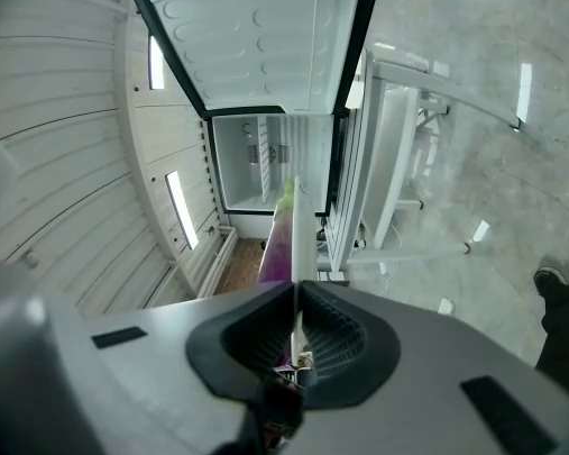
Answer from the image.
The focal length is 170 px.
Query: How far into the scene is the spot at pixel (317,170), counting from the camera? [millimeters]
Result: 783 mm
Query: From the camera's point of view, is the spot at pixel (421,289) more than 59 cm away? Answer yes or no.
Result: yes
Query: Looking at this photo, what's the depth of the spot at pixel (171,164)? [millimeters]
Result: 2284 mm
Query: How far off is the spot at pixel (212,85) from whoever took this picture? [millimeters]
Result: 348 mm
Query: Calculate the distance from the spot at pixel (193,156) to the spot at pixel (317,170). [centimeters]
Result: 294.7 cm
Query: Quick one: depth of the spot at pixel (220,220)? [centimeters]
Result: 414.1 cm
